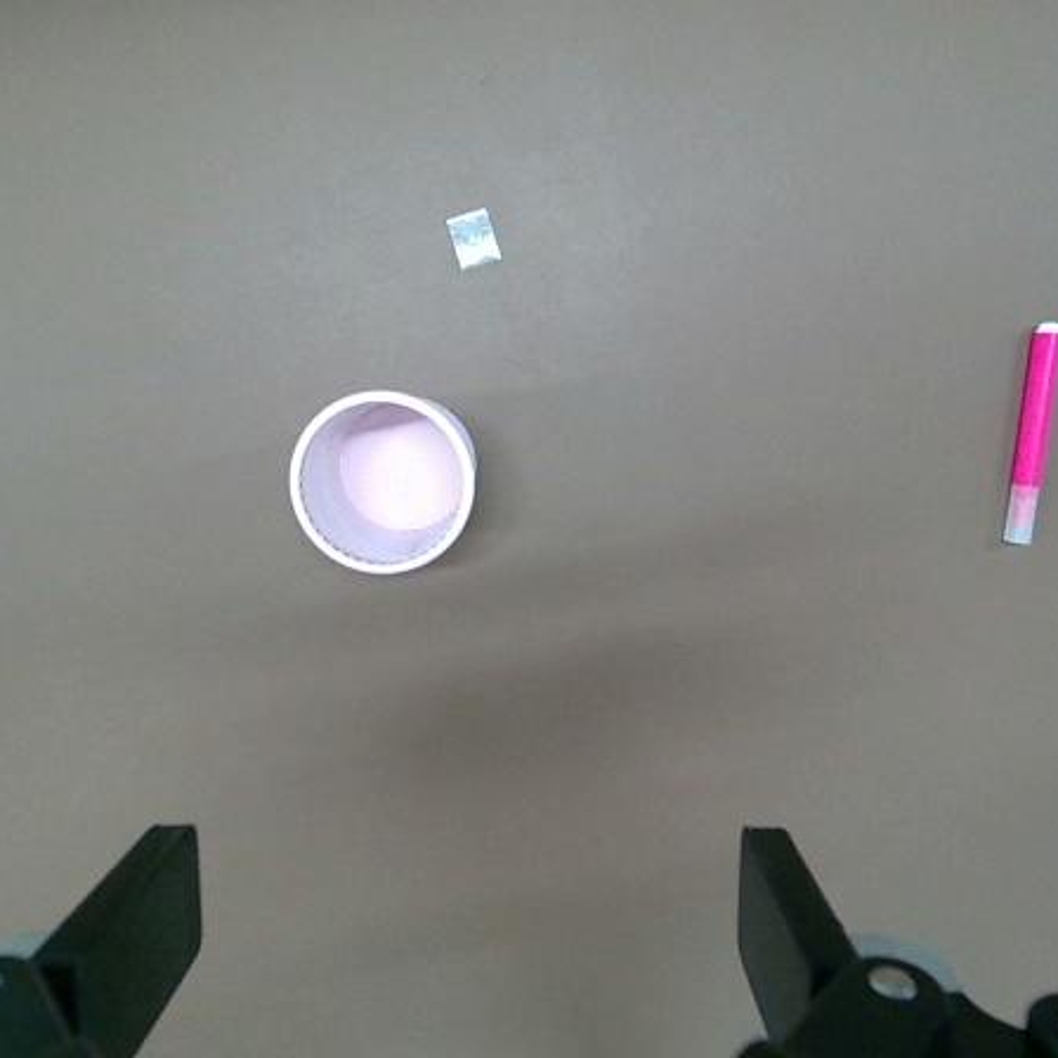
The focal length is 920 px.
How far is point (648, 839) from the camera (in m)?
0.579
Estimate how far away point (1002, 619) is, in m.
0.562
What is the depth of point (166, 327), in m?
0.526
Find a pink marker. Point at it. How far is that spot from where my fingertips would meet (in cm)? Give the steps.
Where the fingertips would meet: at (471, 847), depth ≈ 16.4 cm
Pink marker: at (1033, 442), depth ≈ 53.7 cm
Forward = object depth - fingertip depth = 53.7 - 16.4 = 37.3 cm
Right of the fingertips ≈ 30.8 cm
Down from the fingertips ≈ -9.7 cm
Distance = sqrt(forward^2 + right^2 + down^2) = sqrt(37.3^2 + 30.8^2 + (-9.7)^2) = 49.3 cm
